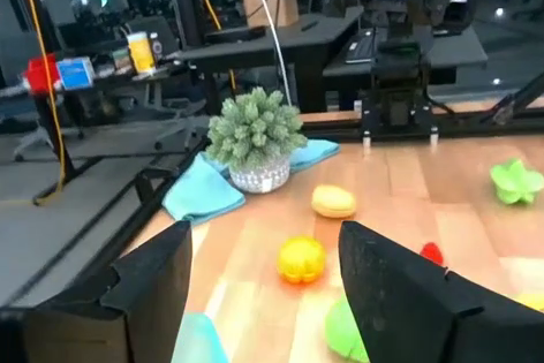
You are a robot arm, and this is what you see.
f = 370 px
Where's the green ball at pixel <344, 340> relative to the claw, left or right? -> It's right for the green ball at pixel <344, 340>.
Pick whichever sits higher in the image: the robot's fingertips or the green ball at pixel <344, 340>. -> In the image, the robot's fingertips appear higher than the green ball at pixel <344, 340>.
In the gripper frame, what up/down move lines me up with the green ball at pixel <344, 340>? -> It's 0.163 m down in the gripper's frame.
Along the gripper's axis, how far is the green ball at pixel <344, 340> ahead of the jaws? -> 0.129 m along the approach axis.
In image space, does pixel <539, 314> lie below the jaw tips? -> Yes.
